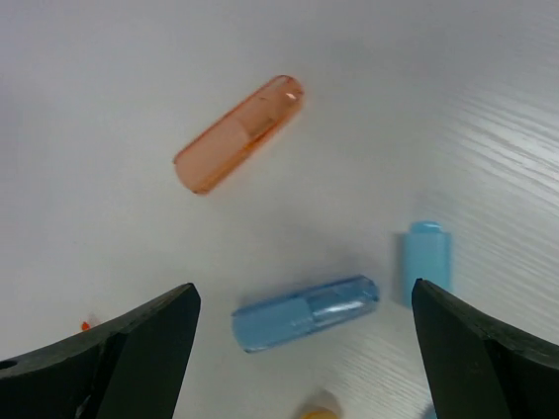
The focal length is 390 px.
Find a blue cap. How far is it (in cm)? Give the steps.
Pixel: (280, 320)
Edges: (233, 334), (378, 291)
Apparent size = sqrt((378 - 233)**2 + (334 - 291)**2) = 151 px
Real size ~ 8.3 cm
Depth = focal length * real size / apparent size = 390 * 8.3 / 151 = 21.4 cm
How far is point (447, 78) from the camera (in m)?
0.191
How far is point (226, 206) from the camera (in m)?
0.226
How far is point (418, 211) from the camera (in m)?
0.201
